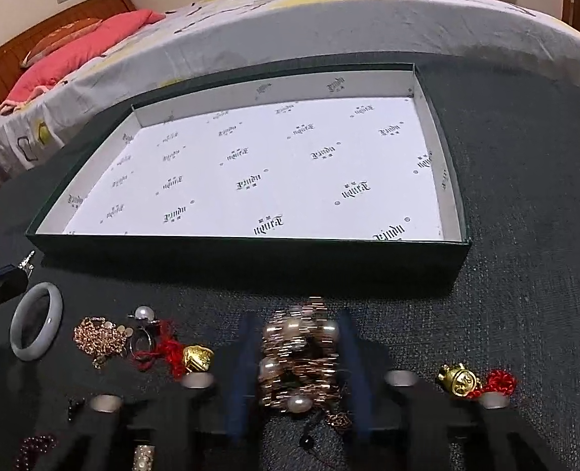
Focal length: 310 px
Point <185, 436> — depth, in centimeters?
5.5

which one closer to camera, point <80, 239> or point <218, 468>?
point <218, 468>

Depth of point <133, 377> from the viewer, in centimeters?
14.1

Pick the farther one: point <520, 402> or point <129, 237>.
point <129, 237>

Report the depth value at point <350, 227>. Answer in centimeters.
17.4

